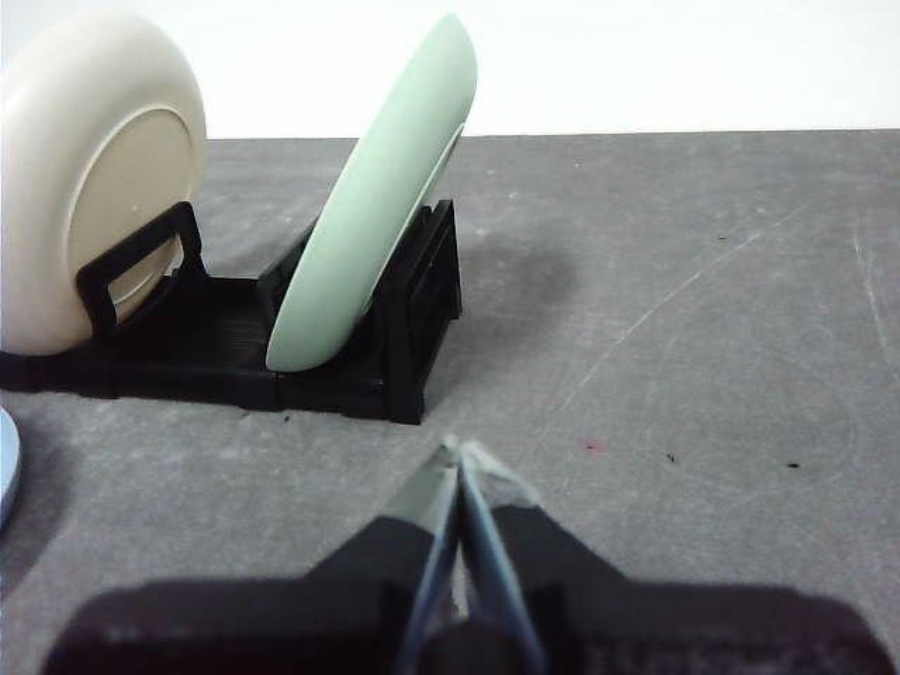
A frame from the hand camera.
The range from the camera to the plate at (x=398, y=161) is 24.8 cm.
